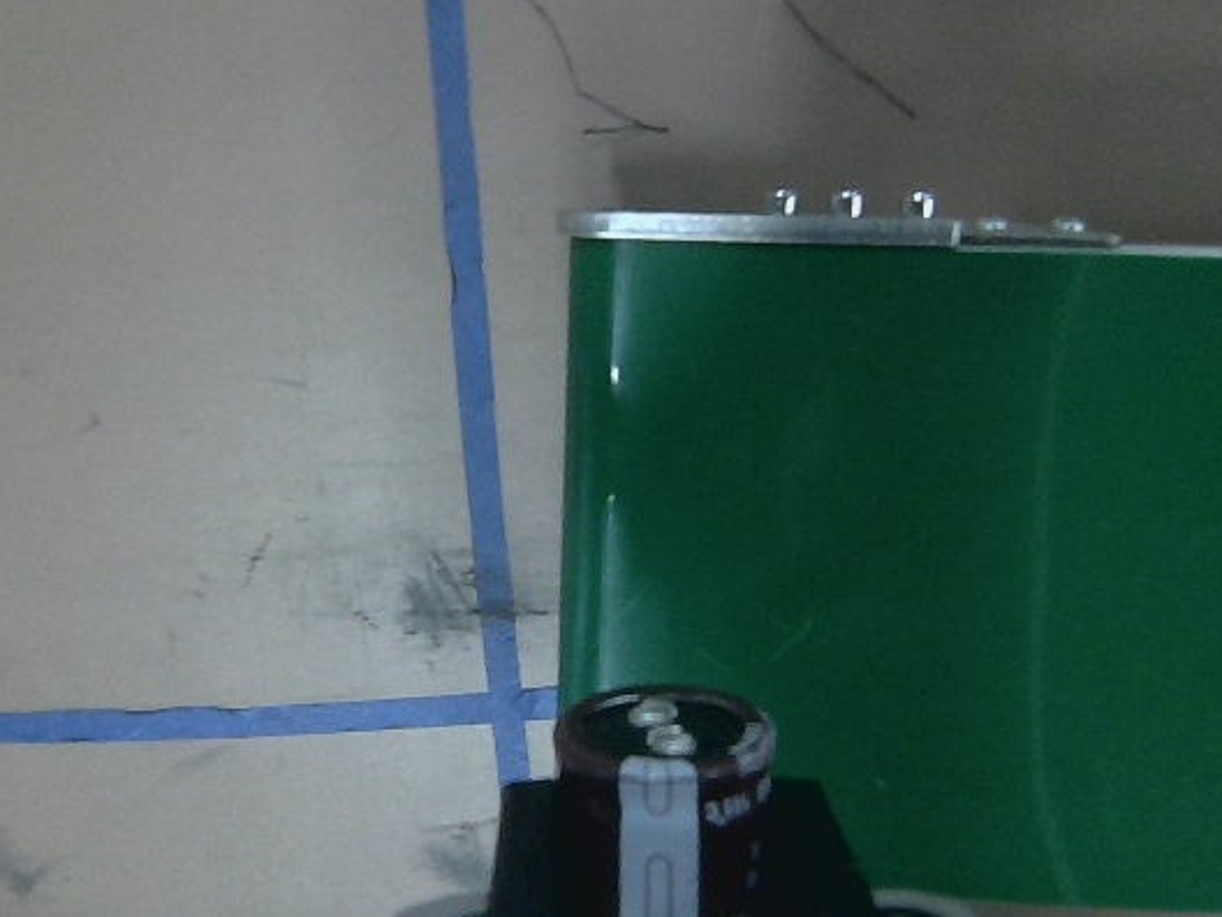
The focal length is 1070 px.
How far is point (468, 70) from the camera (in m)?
0.286
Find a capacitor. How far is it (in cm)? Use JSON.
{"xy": [663, 841], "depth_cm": 13.5}
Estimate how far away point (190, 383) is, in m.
0.309
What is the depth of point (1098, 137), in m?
0.280
